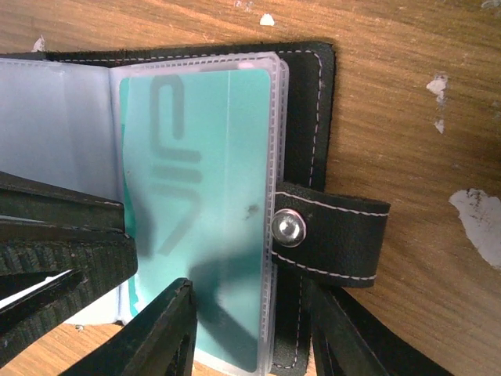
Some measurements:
**Question:** Along the approach vector, what's the offset from the TCP to the teal credit card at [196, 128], in centimeters? Answer in JSON.
**Answer:** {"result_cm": 1.5}

**Question:** What lateral correction lines the TCP up with the teal credit card, in centimeters? Answer in JSON. Positive means left.
**Answer:** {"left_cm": 1.6}

